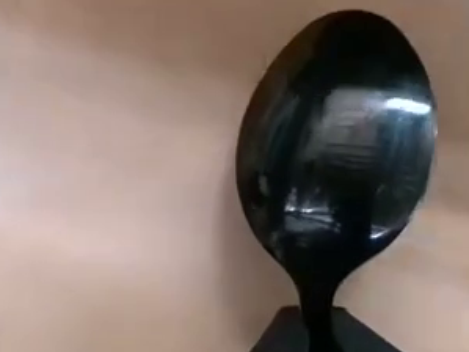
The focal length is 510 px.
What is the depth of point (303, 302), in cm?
9.3
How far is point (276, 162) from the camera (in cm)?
8.7
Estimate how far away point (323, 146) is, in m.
0.086
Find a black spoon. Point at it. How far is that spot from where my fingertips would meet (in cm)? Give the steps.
Where the fingertips would meet: at (321, 326), depth: about 10.9 cm
Black spoon: at (336, 139), depth: about 8.6 cm
Ahead = object depth - fingertip depth = 8.6 - 10.9 = -2.3 cm
Right of the fingertips: about 0.0 cm
Down from the fingertips: about -3.5 cm
Total distance = sqrt(ahead^2 + right^2 + down^2) = sqrt((-2.3)^2 + 0.0^2 + (-3.5)^2) = 4.2 cm
